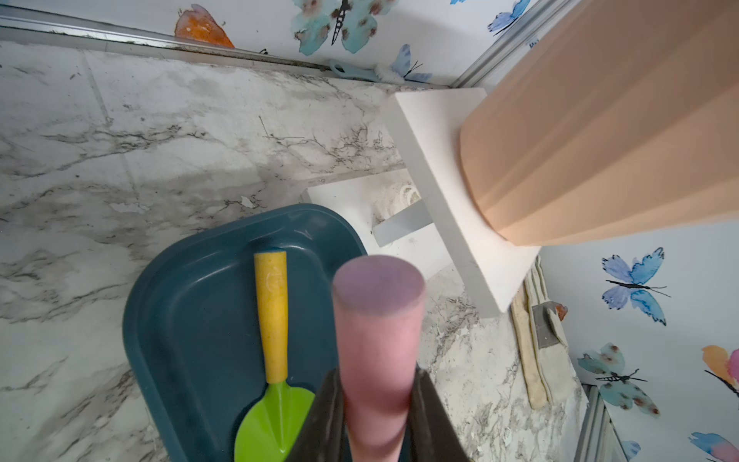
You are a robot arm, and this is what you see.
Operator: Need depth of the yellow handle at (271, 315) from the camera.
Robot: 0.211 metres.
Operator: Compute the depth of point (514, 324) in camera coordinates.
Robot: 0.485 metres.
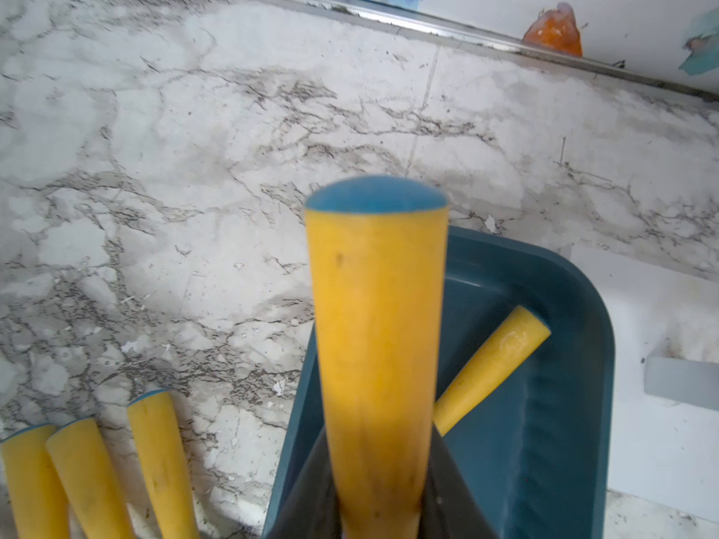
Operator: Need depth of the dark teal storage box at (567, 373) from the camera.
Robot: 0.183 metres.
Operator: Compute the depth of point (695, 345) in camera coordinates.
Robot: 0.205 metres.
